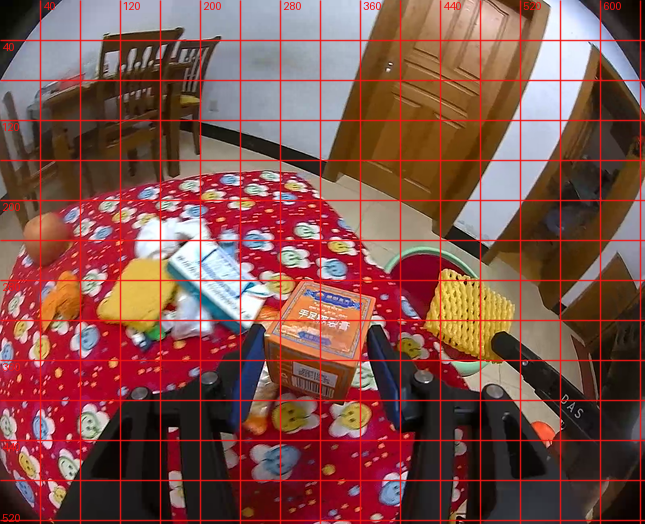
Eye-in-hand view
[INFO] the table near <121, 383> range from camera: 0.14 m
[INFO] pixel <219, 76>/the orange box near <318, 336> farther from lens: Pixel <219, 76>
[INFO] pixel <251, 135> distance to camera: 1.71 m
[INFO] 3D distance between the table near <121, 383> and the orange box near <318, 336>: 0.18 m
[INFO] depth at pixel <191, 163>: 1.46 m
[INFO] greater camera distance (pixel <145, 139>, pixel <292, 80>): Pixel <292, 80>
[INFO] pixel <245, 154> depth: 1.73 m
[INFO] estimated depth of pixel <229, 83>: 1.45 m
